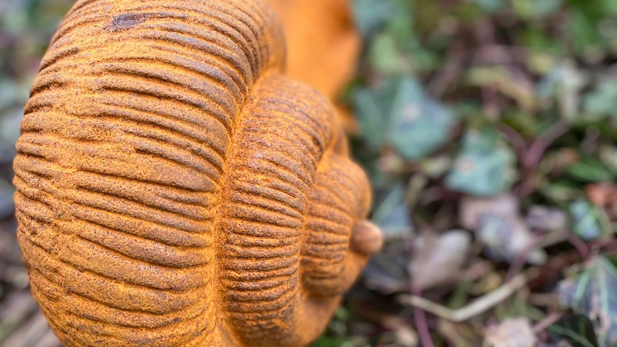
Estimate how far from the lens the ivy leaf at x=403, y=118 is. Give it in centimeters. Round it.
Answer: 52 cm
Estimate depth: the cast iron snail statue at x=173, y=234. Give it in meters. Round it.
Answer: 0.37 m
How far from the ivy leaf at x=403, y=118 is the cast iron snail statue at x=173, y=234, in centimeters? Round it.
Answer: 19 cm
